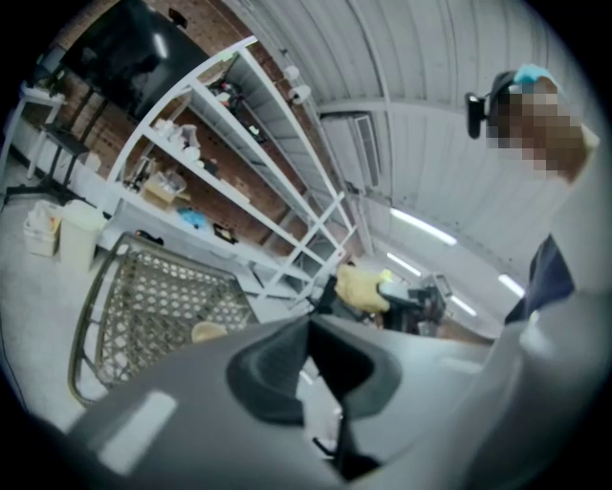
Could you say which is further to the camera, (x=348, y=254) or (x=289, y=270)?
(x=348, y=254)

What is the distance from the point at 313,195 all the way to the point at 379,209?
5.766 ft

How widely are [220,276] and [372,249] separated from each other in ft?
16.514

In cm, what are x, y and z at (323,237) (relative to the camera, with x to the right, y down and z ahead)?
(34.2, -12.6, 286.4)

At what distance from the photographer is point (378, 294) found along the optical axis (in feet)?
0.704

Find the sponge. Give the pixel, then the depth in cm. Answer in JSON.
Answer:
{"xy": [363, 288], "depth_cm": 21.8}

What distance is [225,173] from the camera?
1.377 meters

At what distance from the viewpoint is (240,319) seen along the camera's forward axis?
0.525 meters

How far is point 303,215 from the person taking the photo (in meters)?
2.341

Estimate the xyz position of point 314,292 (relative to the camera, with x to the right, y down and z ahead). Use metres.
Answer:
(0.124, 0.799, 2.304)

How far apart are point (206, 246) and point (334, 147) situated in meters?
2.248

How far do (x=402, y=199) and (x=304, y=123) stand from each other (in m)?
2.012

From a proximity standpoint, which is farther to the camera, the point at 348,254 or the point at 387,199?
the point at 348,254

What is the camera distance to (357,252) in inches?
197.16

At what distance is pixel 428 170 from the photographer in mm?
1404

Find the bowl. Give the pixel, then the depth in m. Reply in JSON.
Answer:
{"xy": [208, 332], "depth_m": 0.331}

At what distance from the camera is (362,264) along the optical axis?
5.334 metres

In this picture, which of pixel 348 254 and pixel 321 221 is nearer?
pixel 321 221

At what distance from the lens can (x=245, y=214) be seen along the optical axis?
178.8cm
